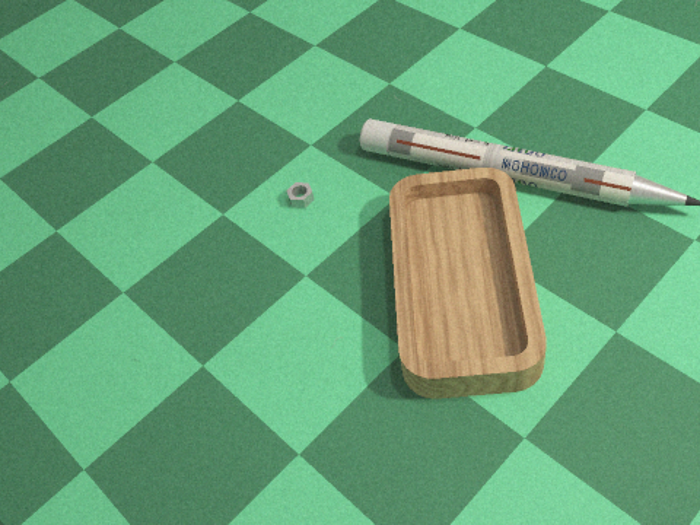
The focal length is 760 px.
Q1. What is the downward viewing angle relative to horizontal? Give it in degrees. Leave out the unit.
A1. 51

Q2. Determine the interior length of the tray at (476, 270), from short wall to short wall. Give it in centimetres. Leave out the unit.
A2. 8

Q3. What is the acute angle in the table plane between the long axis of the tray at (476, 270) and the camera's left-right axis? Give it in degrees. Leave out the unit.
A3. 89

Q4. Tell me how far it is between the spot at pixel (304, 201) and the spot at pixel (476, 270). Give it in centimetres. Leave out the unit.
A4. 8

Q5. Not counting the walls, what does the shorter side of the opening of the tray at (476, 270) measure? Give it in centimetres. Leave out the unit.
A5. 4

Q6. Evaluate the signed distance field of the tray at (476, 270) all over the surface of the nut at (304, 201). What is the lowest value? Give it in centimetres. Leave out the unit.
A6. 3

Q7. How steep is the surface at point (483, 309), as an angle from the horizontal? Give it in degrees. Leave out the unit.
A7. 0

